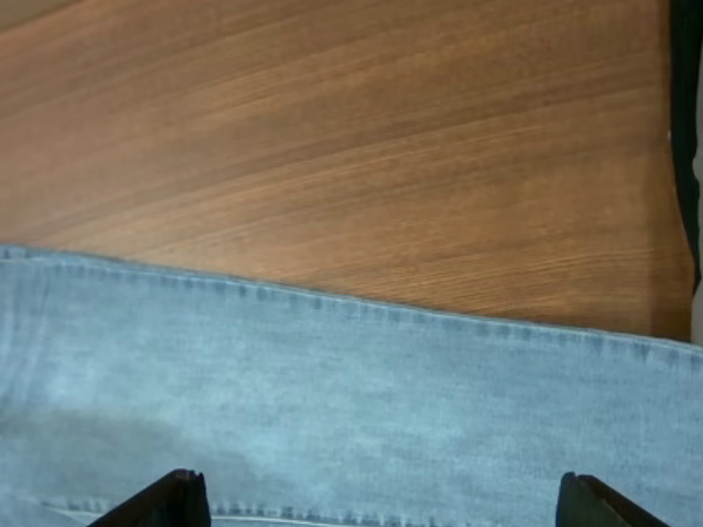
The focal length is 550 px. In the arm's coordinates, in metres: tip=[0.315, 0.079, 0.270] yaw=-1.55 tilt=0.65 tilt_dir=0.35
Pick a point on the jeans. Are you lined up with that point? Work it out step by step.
Jeans: pixel (380, 425)
Going straight down, the gripper lands at: (485, 426)
Offset right in the picture ≈ -0.072 m
Offset up in the picture ≈ -0.001 m
Picture right, in the arm's axes = (cos(yaw), sin(yaw)) = (cos(-1.55), sin(-1.55)) = (0.021, -1.000)
Picture up, in the arm's axes = (-sin(yaw), cos(yaw)) = (1.000, 0.021)
Move = offset right · picture right + offset up · picture up = -0.072 · (0.021, -1.000) + (-0.001) · (1.000, 0.021) = (-0.003, 0.072) m
Goal = tip + move = (0.315, 0.079) + (-0.003, 0.072) = (0.312, 0.151) m
Length of the move = √((-0.003)² + 0.072²) = 0.072 m
Lined up (within 0.02 m)? 0.072 ≥ 0.02, so no
